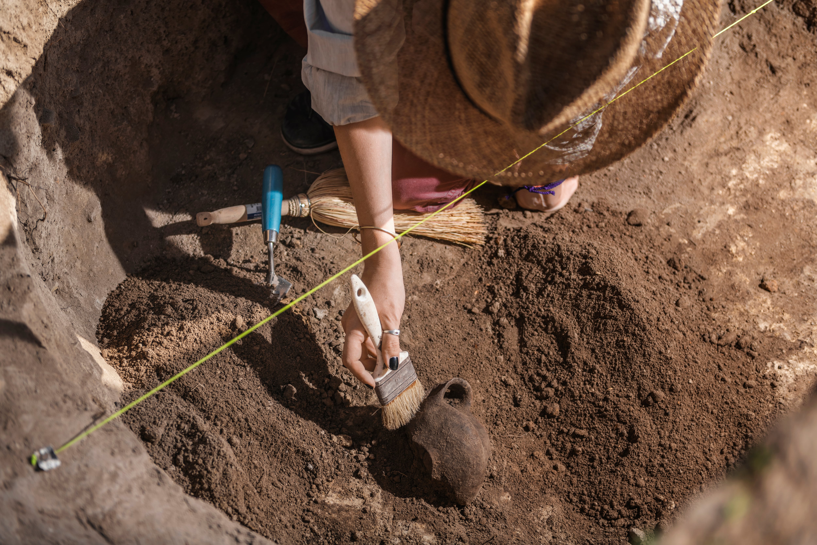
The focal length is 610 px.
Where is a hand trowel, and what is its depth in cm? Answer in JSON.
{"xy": [272, 227], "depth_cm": 86.5}
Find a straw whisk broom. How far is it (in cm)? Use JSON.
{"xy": [344, 214], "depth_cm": 93.4}
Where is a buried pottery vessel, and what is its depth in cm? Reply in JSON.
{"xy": [451, 440], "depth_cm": 69.4}
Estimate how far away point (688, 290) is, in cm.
84.1
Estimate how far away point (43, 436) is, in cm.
55.2
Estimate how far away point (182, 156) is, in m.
0.991
